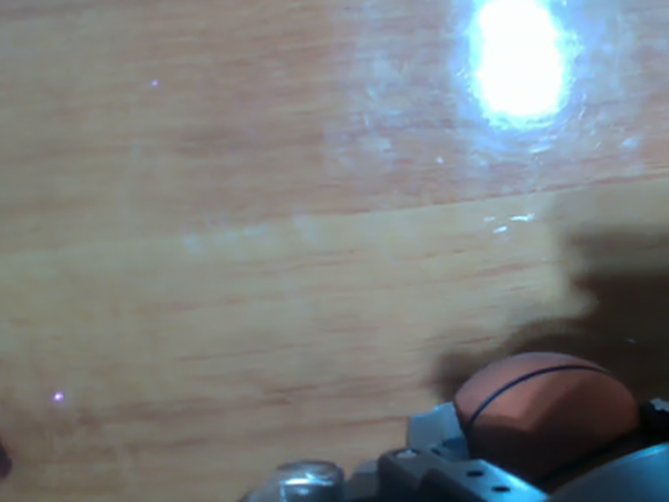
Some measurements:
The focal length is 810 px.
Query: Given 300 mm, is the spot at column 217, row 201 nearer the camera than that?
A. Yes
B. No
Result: B
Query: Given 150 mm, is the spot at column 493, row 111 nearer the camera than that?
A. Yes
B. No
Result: B
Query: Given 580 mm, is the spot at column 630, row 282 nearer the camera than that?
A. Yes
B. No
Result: A
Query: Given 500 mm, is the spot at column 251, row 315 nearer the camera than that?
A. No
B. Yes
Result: B
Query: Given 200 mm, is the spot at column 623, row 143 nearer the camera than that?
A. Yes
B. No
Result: B
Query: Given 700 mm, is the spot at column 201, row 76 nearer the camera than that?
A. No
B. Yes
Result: B
